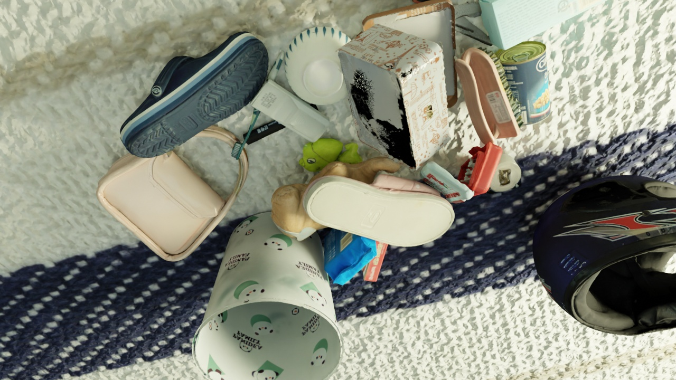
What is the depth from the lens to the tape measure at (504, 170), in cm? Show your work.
Opposite edges: (507, 154), (492, 191)
Physical size across the view ≈ 7.3 cm
Apparent size = sqrt((507 - 492)^2 + (191 - 154)^2) = 40 px
Focal length ≈ 480 px
Depth = focal length * physical size / apparent size = 480 * 7.3 / 40 = 87.6 cm
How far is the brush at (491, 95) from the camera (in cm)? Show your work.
Opposite edges: (467, 49), (502, 138)
Physical size across the view ≈ 14.3 cm
Apparent size = sqrt((502 - 467)^2 + (138 - 49)^2) = 96 px
Depth = focal length * physical size / apparent size = 480 * 14.3 / 96 = 71.5 cm
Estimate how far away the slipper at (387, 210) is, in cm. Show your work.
Opposite edges: (302, 197), (451, 226)
Physical size across the view ≈ 24.3 cm
Apparent size = sqrt((451 - 302)^2 + (226 - 197)^2) = 152 px
Depth = focal length * physical size / apparent size = 480 * 24.3 / 152 = 76.7 cm
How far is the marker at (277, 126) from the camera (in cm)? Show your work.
Opposite edges: (248, 138), (316, 105)
Physical size across the view ≈ 12.4 cm
Apparent size = sqrt((316 - 248)^2 + (138 - 105)^2) = 76 px
Depth = focal length * physical size / apparent size = 480 * 12.4 / 76 = 78.3 cm
